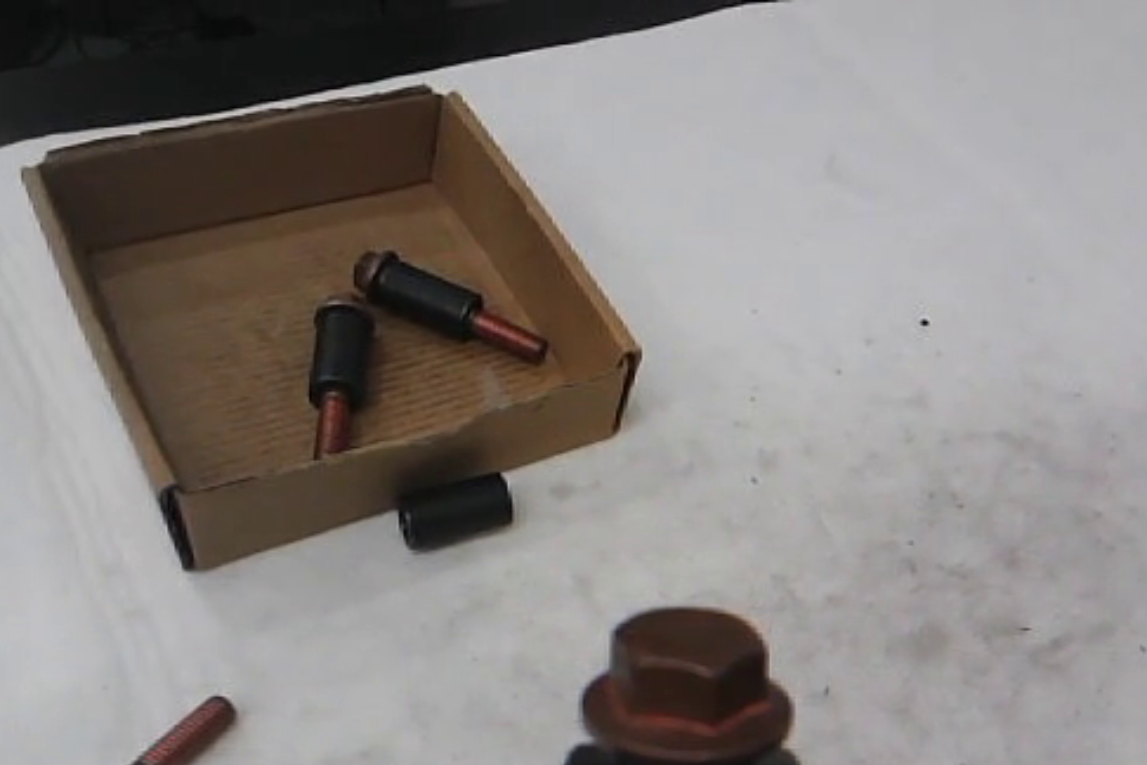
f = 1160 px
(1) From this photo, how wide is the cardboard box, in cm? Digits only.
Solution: 15.5
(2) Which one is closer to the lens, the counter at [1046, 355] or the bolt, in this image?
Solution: bolt
